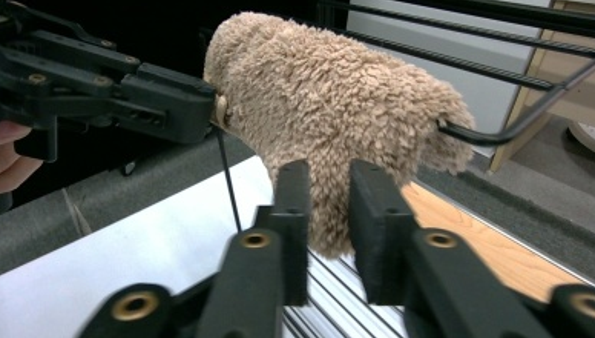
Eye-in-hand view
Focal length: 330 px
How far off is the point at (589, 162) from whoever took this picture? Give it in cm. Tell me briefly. Close to 141.2 cm.
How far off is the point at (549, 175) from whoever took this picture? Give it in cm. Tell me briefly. Close to 135.9 cm.
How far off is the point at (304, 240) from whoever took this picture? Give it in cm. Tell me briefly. Close to 7.6 cm.
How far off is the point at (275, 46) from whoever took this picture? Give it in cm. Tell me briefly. Close to 15.4 cm.
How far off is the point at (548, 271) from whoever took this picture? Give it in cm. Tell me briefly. Close to 37.8 cm.
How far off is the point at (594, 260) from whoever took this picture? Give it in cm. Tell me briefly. Close to 104.6 cm.
